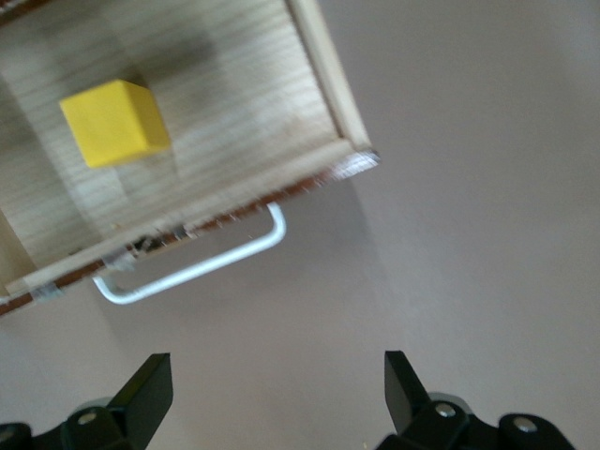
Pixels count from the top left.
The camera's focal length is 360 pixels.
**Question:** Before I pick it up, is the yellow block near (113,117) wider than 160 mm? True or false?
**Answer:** false

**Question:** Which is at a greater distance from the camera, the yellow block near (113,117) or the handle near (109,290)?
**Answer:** handle

